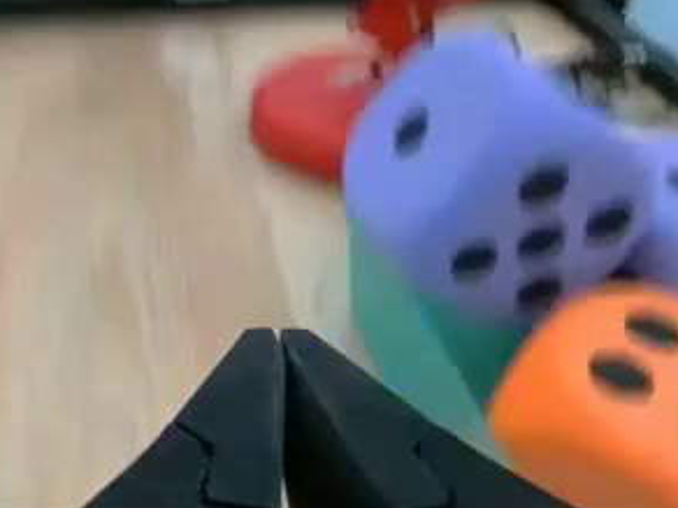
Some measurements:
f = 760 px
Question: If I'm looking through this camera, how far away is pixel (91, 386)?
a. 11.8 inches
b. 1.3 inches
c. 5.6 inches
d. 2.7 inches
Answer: a.

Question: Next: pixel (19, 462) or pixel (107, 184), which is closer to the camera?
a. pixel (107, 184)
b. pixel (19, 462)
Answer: b.

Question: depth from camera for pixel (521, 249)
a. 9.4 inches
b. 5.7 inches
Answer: a.

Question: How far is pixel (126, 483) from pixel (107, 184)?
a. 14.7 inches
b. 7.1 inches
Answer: a.

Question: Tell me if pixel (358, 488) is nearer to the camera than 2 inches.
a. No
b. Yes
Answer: a.

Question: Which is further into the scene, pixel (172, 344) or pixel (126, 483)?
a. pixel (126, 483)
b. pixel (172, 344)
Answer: b.

